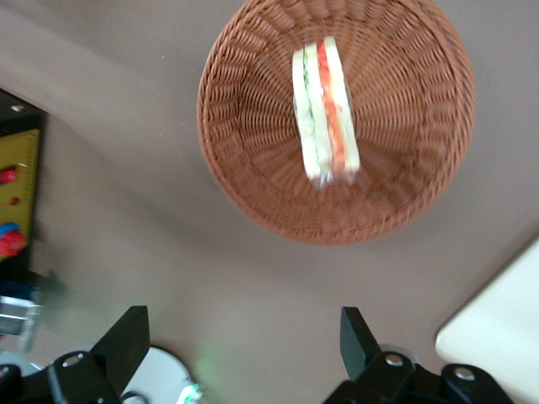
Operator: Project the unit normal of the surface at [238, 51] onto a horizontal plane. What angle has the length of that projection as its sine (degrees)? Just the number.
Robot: 61
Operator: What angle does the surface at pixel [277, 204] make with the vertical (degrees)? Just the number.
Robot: 36
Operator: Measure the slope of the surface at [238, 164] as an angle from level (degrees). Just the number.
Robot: 57
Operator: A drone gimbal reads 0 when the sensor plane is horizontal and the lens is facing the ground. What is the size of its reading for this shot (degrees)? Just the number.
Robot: 27
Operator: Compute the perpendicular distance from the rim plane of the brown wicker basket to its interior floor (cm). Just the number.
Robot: 4.6
